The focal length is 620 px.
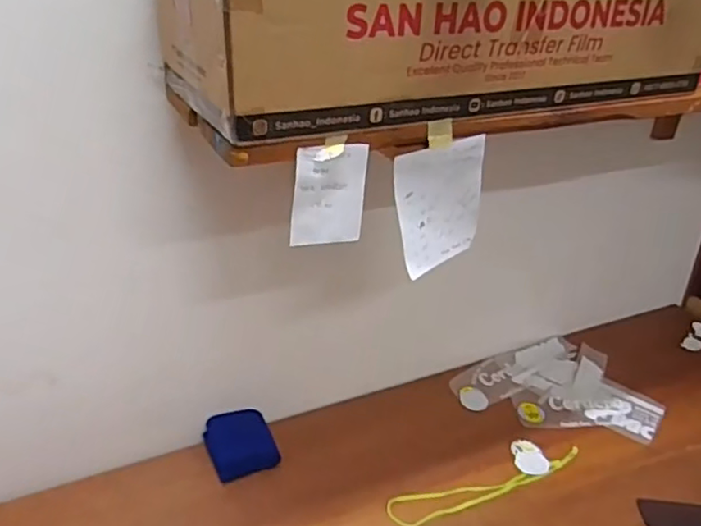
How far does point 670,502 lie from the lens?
3.518ft

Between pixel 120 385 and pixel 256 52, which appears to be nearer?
pixel 256 52

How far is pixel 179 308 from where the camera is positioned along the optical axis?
108.3 centimetres

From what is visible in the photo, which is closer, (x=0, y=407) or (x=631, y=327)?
(x=0, y=407)

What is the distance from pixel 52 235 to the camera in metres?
0.942

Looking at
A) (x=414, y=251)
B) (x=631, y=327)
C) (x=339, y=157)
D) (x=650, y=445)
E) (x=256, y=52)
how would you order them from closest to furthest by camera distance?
(x=256, y=52) < (x=339, y=157) < (x=414, y=251) < (x=650, y=445) < (x=631, y=327)

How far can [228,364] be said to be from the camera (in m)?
1.133

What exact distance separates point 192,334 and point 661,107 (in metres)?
0.809

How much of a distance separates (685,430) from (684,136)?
2.045 feet

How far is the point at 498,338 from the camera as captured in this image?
138.9 centimetres

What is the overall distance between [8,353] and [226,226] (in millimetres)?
388

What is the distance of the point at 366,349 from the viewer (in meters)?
1.225

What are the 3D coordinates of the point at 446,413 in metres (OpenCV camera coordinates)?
(0.186, 0.292, 1.227)

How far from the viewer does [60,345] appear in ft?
3.298

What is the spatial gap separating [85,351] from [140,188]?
289 millimetres

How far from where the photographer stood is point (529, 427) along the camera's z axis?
1.218 meters

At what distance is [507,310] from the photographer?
1382 mm

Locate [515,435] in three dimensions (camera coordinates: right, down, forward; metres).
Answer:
(0.311, 0.324, 1.195)

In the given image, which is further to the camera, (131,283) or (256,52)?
(131,283)

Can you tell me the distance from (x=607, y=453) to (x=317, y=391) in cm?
54.6

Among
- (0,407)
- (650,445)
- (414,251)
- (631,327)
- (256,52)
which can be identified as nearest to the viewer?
(256,52)

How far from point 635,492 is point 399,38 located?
2.959ft

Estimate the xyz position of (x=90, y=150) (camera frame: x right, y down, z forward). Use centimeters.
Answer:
(-38.6, -16.7, 91.9)
